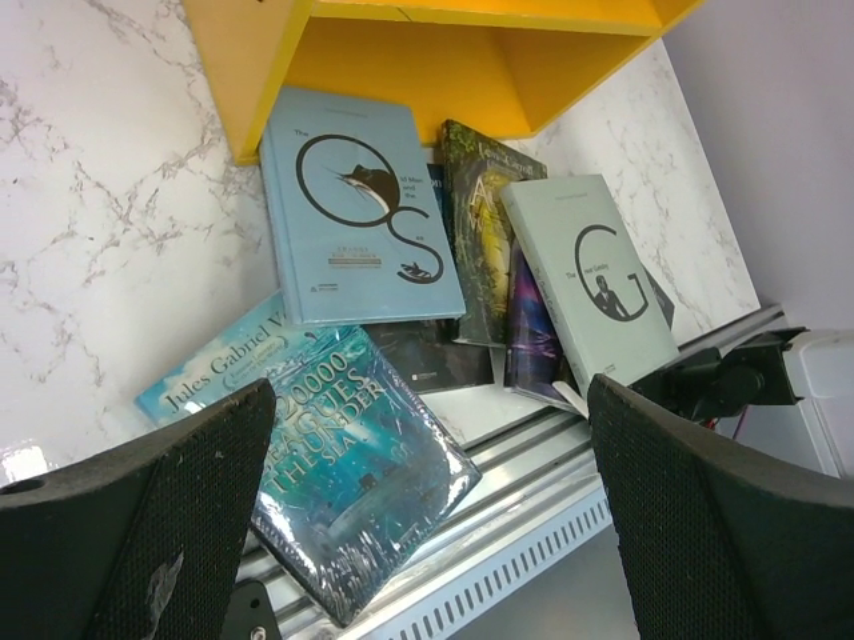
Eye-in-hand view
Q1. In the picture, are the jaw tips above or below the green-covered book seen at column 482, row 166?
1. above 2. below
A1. 2

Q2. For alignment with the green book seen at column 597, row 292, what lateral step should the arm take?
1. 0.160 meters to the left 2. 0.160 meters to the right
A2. 2

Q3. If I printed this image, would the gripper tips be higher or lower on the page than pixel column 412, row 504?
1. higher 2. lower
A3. 1

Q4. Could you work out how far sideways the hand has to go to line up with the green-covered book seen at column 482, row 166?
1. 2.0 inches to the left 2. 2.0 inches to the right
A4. 2

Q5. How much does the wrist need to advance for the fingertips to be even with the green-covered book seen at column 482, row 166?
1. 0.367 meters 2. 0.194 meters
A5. 1

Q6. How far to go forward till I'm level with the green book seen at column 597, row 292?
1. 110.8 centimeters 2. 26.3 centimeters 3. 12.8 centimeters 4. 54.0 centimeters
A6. 2

